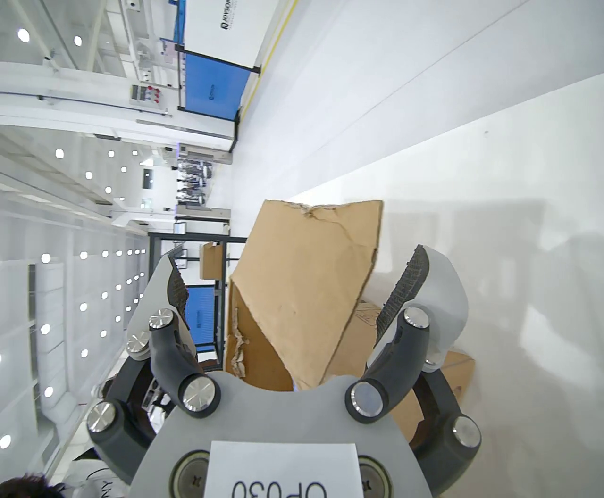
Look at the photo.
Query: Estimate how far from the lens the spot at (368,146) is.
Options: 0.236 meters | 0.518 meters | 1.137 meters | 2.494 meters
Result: 1.137 meters
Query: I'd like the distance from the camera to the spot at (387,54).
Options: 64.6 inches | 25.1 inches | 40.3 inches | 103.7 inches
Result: 40.3 inches
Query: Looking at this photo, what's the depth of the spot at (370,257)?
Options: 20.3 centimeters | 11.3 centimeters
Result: 11.3 centimeters
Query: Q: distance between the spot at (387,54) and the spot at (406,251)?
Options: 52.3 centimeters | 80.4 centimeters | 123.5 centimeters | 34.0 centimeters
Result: 123.5 centimeters
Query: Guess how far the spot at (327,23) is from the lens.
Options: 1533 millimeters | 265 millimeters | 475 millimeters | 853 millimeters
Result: 1533 millimeters
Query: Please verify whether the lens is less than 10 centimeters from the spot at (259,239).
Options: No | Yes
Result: No
